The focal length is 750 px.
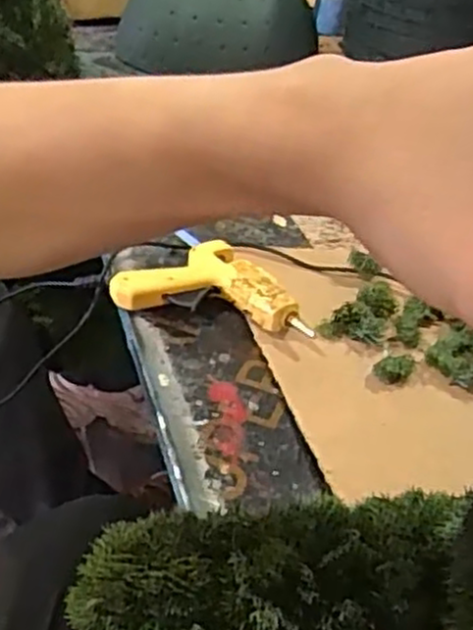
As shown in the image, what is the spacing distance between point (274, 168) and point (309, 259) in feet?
1.49

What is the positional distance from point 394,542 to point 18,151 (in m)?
0.23

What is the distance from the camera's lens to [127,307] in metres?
0.57

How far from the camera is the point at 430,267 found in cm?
17.5

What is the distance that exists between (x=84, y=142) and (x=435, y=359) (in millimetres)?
369

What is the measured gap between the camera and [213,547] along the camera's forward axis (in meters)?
0.33

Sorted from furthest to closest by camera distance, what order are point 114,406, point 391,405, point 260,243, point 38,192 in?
point 114,406 → point 260,243 → point 391,405 → point 38,192

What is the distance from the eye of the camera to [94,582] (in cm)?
33.0

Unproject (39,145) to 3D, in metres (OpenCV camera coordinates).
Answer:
(-0.066, -0.057, 0.249)

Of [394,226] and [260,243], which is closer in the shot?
[394,226]

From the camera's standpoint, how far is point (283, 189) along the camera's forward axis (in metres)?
0.21

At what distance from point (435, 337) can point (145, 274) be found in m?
0.23

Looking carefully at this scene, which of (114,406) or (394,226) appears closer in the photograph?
(394,226)

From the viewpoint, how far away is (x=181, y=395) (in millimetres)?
506

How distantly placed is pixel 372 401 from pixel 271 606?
223mm

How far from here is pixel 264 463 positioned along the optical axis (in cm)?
46.2

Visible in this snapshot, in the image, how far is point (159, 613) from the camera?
31.3cm

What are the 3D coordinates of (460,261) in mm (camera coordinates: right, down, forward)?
(50, -12, 168)

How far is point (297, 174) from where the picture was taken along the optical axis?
0.20 meters

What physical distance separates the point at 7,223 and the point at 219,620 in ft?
0.61

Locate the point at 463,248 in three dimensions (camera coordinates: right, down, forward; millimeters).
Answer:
(50, -15, 168)

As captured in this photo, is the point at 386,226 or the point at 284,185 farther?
the point at 284,185

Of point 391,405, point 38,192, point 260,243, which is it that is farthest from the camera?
point 260,243
